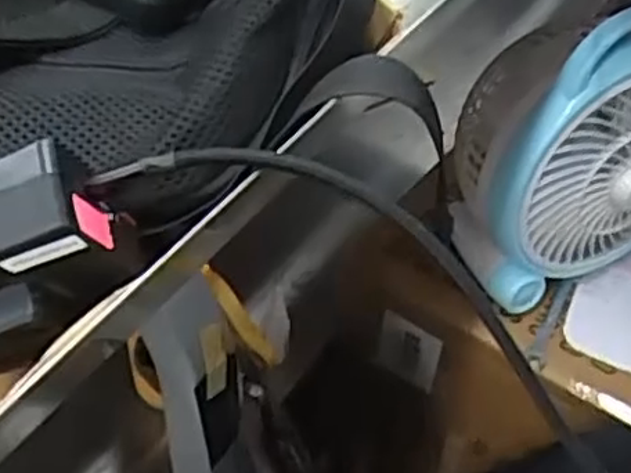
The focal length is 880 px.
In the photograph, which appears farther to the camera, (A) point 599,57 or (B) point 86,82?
(A) point 599,57

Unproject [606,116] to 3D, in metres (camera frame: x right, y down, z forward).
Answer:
(0.216, -0.089, 0.640)

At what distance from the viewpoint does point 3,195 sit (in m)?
0.267

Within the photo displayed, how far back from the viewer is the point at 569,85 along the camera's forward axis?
0.607m

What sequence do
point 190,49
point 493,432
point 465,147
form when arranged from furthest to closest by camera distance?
point 493,432, point 465,147, point 190,49

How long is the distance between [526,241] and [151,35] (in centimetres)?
38.4

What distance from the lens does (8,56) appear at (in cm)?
36.2

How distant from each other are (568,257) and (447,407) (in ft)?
0.630

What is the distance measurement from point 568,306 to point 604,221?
0.099 m

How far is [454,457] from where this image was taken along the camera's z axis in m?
0.848

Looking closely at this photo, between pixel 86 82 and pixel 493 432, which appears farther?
pixel 493 432

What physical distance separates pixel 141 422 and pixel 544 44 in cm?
46.0

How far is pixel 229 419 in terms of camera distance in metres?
0.562

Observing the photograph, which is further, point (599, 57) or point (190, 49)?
point (599, 57)

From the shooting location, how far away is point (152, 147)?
332 millimetres

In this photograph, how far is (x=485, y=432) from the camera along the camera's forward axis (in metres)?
0.819

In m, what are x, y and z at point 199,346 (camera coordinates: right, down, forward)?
(-0.067, 0.064, 0.520)

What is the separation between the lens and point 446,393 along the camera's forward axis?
81.3 centimetres

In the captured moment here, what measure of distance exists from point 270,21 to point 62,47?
100 mm

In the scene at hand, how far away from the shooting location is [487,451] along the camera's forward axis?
0.827 metres

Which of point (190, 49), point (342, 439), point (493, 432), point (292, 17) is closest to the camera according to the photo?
point (292, 17)

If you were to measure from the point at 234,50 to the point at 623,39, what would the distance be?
0.375m

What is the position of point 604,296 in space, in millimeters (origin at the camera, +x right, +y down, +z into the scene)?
(254, 53, 768)
